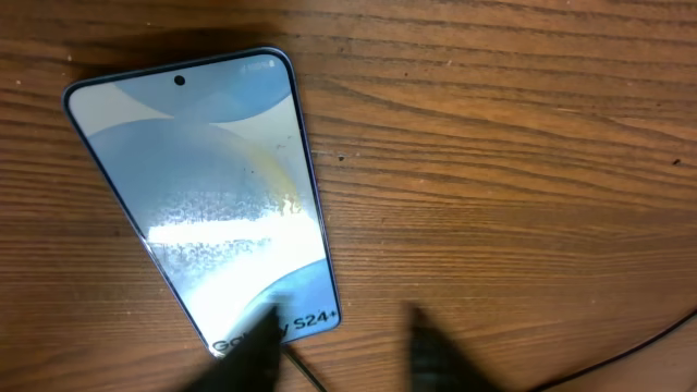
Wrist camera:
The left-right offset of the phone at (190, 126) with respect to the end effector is 5.6 cm to the left.
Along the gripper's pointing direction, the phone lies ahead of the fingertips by 5.4 cm.
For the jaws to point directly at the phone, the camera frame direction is up.
